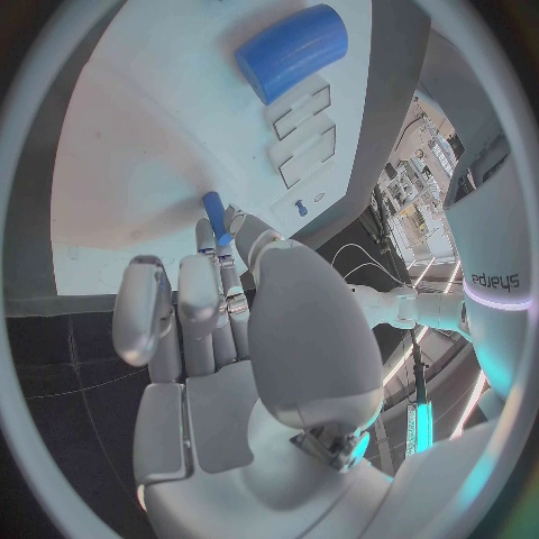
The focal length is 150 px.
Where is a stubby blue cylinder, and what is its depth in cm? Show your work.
Location: (212, 201)
Edges: (209, 192), (226, 243)
Apparent span = sqrt((226 - 209)**2 + (243 - 192)**2) = 54 px
Actual span ~ 4.6 cm
Distance = focal length * actual span / apparent span = 150 * 4.6 / 54 = 12.8 cm
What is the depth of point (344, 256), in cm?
69.6
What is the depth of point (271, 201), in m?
0.207
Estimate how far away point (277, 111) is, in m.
0.099
